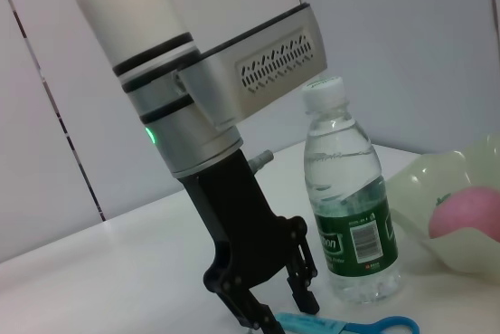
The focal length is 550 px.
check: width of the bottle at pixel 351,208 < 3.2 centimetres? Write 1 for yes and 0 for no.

0

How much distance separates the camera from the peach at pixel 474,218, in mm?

421 millimetres

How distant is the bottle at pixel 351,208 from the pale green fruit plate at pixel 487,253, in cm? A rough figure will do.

10 centimetres

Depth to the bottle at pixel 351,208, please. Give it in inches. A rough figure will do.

16 inches

